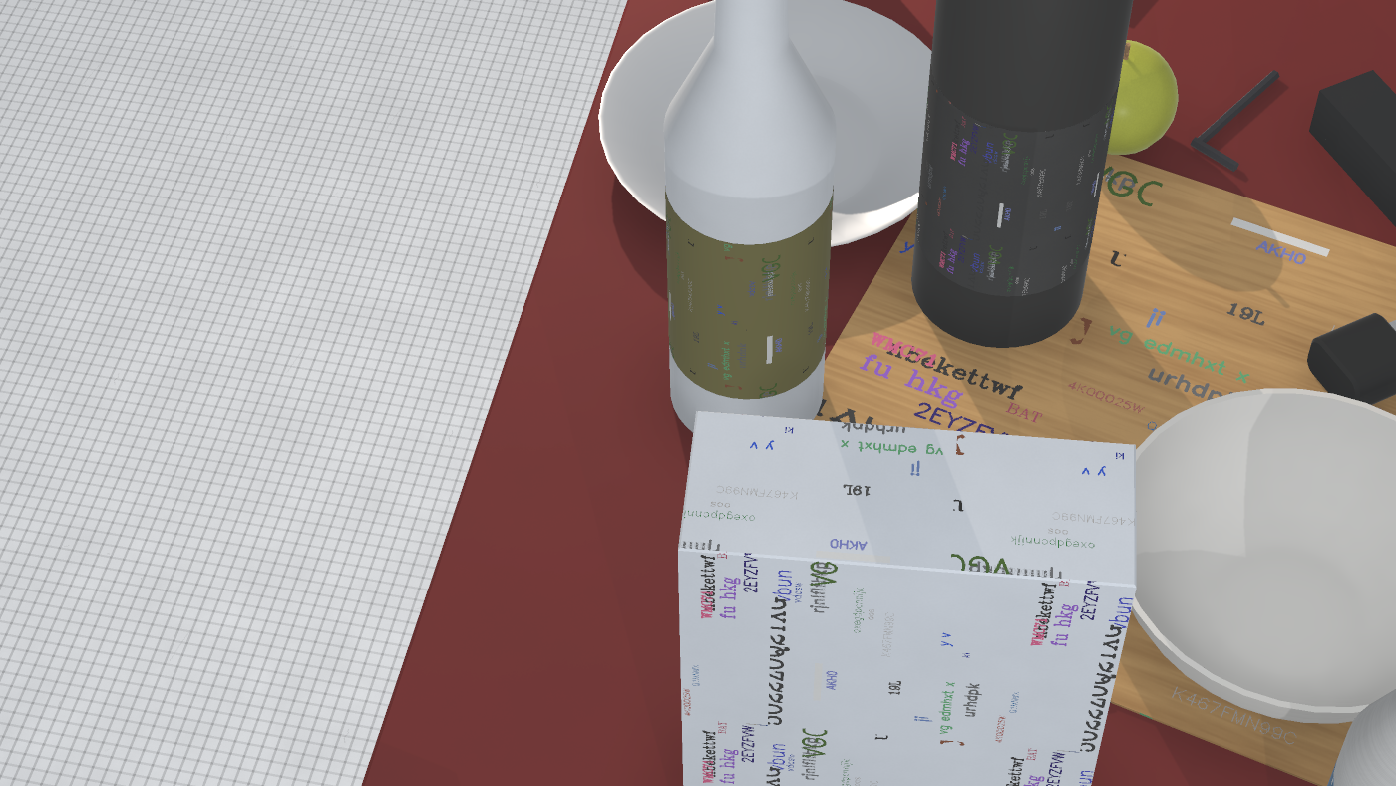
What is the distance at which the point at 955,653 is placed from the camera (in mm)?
959

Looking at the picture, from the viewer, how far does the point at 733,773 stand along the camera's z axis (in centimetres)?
104.7

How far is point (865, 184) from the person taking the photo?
4.398ft

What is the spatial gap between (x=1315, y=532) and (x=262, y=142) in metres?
1.593

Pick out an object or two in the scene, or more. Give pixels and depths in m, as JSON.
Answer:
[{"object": "box", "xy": [899, 603], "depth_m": 0.937}]

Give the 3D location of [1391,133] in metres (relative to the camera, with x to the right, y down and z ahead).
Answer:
(0.363, -0.136, 1.323)

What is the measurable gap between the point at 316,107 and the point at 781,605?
1749mm

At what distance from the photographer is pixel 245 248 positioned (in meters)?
2.480

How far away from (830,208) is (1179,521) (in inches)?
8.81

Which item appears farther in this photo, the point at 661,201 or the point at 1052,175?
the point at 661,201

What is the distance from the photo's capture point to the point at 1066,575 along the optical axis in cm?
91.5

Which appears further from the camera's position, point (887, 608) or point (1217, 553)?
point (1217, 553)

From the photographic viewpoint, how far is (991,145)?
116.4cm

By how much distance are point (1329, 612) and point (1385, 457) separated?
0.078 meters

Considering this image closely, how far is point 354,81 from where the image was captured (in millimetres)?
2624

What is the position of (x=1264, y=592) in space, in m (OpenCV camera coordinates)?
(0.264, 0.093, 1.175)

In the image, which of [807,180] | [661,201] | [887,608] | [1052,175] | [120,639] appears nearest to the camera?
[887,608]

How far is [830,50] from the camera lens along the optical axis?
1.395 metres
